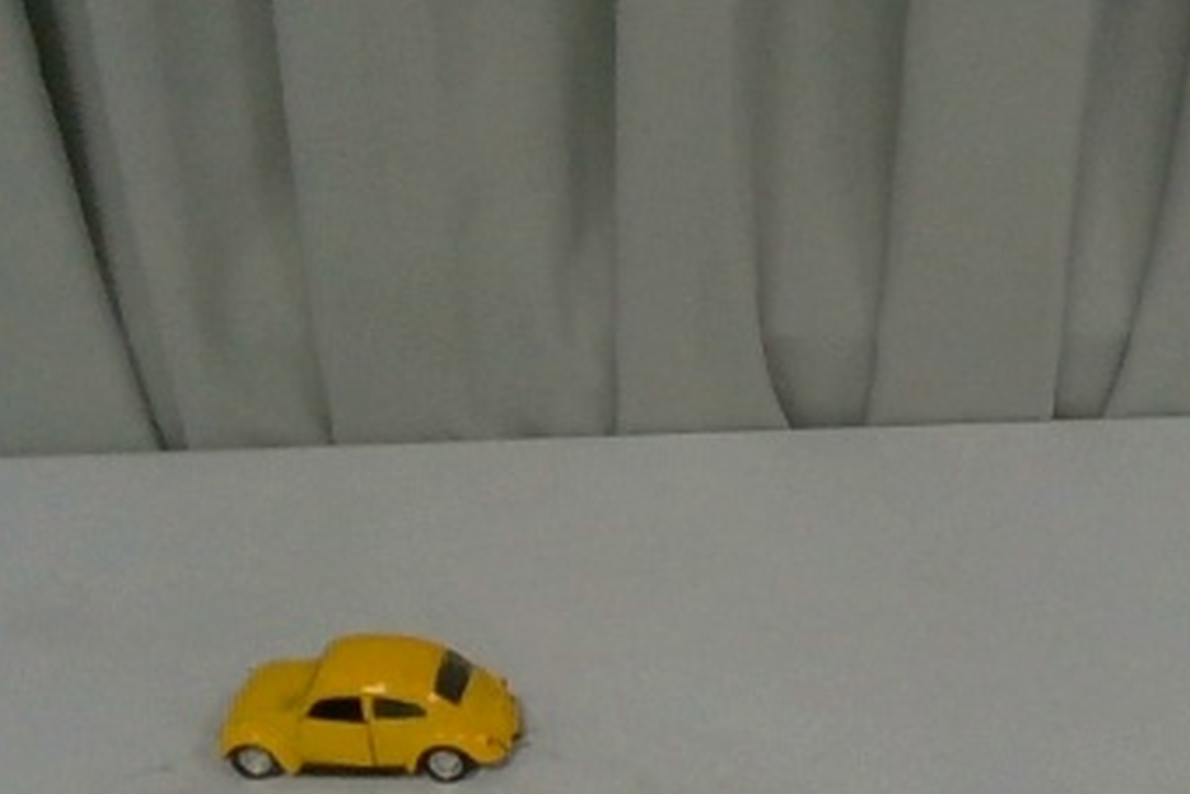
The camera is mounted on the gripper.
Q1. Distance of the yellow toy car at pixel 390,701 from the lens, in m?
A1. 0.465 metres

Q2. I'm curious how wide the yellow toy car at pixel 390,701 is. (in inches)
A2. 1.8 inches

